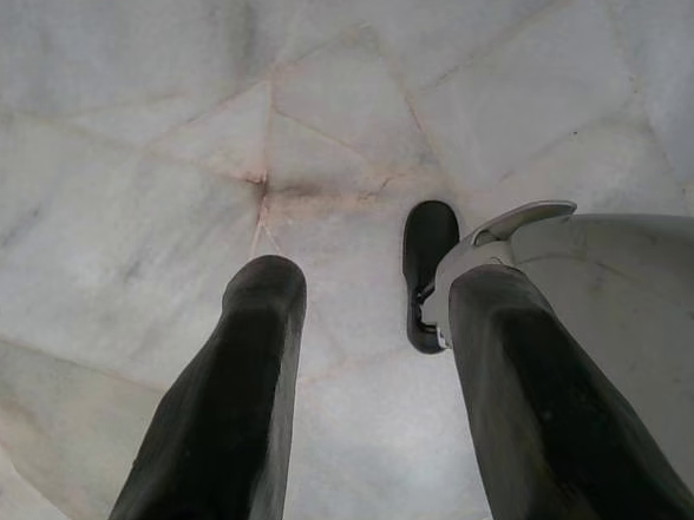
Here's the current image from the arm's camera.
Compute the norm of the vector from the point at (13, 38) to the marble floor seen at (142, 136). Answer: Roughly 21.1 cm
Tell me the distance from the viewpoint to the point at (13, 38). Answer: Roughly 61.4 cm
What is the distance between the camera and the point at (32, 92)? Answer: Roughly 62.0 cm
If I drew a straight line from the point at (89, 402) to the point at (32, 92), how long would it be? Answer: Roughly 42.7 cm
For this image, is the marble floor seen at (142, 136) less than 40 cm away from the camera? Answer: No
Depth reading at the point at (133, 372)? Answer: Roughly 65.4 cm
